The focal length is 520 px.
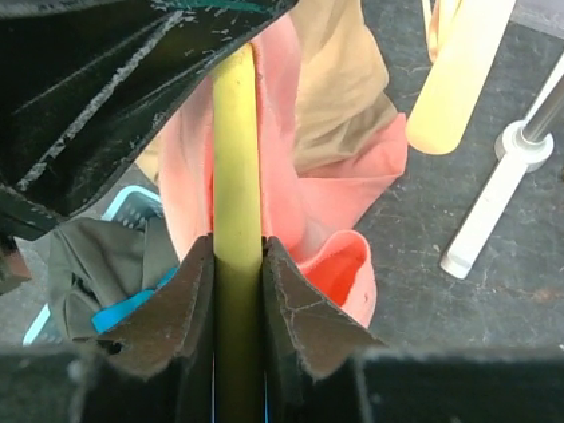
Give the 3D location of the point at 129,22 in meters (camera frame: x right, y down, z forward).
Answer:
(-0.029, -0.036, 0.095)

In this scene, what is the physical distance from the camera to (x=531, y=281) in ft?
1.95

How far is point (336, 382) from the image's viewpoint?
0.137ft

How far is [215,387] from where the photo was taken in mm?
111

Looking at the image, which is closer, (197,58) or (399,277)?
(197,58)

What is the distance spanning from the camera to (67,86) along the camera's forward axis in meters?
0.10

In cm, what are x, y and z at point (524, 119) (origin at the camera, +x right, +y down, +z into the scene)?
(28.9, -11.0, 63.9)

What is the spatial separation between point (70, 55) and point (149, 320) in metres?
0.05

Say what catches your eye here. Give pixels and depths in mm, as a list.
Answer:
- rack post (501, 186): 613 mm

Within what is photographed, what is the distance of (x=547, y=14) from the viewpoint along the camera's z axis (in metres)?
0.69

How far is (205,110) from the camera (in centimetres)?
16.6

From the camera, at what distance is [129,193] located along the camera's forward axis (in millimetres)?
561

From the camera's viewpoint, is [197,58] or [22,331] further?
[22,331]

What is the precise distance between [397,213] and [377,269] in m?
0.07

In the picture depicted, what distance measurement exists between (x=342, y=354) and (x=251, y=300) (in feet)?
0.15

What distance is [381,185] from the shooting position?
0.63 meters

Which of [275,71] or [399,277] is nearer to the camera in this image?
[275,71]

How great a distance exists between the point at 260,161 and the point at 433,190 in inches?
20.23
